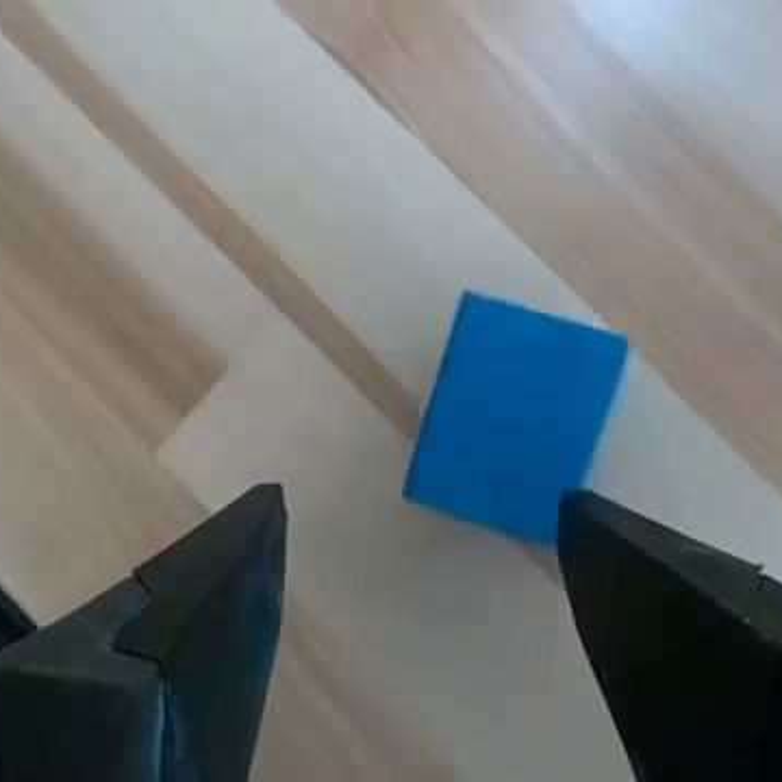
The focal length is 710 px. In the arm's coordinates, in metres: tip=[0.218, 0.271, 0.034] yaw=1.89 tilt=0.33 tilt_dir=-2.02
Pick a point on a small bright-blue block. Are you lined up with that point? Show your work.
Small bright-blue block: at (531, 366)
Going straight down, the gripper lands at: (440, 486)
Error right in the image: about 0.016 m
Error up in the image: about 0.022 m
Image right, in the arm's axes = (cos(yaw), sin(yaw)) = (cos(1.89), sin(1.89)) = (-0.314, 0.949)
Image up, in the arm's axes = (-sin(yaw), cos(yaw)) = (-0.949, -0.314)
Move = error right * image right + error up * image up = 0.016 * (-0.314, 0.949) + 0.022 * (-0.949, -0.314) = (-0.026, 0.008) m
Target = tip + move = (0.218, 0.271) + (-0.026, 0.008) = (0.192, 0.279) m
Length of the move = sqrt((-0.026)^2 + 0.008^2) = 0.027 m
Lined up (within 0.02 m)? 0.027 >= 0.02, so no
